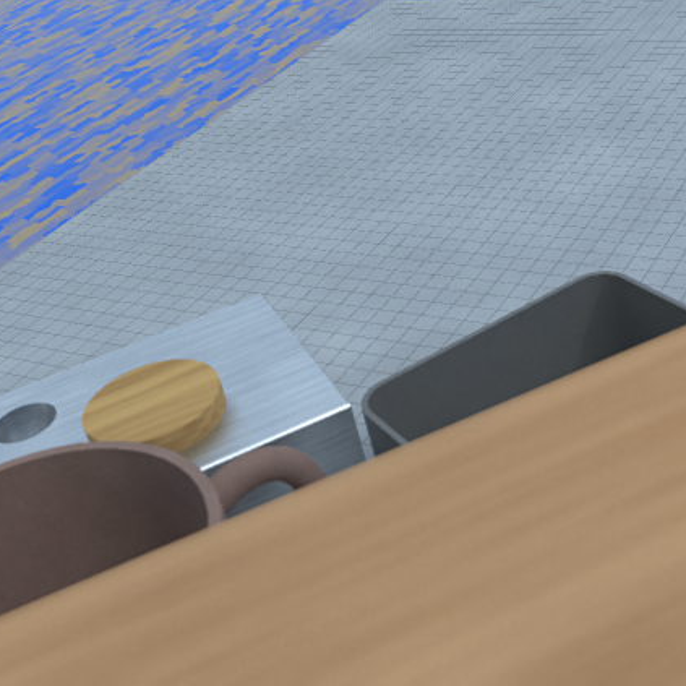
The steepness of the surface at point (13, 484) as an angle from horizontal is 90 deg.
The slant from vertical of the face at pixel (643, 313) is 0 deg.
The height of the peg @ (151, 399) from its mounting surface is 0.008 meters.
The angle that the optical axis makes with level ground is 32 deg.
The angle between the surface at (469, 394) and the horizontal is 90 deg.
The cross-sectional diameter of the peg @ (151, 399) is 0.044 meters.
